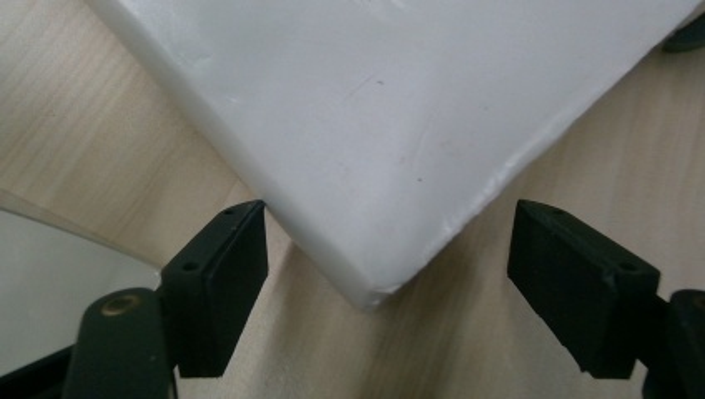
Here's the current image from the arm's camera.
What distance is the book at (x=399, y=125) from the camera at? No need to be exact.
9 cm.
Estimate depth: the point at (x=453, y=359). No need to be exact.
11 cm.
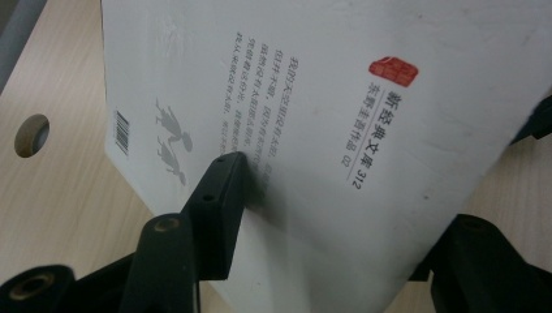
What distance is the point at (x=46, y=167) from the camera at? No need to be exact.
28 cm.
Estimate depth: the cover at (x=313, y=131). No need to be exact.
8 cm.
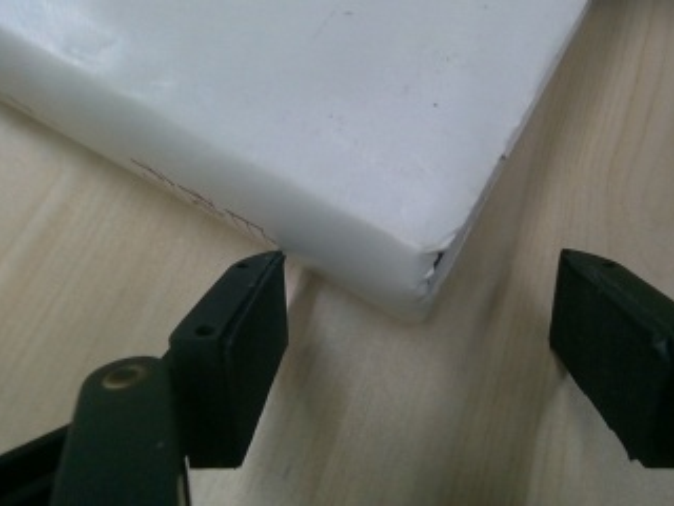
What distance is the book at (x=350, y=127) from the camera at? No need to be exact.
8 cm.
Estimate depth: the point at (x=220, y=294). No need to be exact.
8 cm.
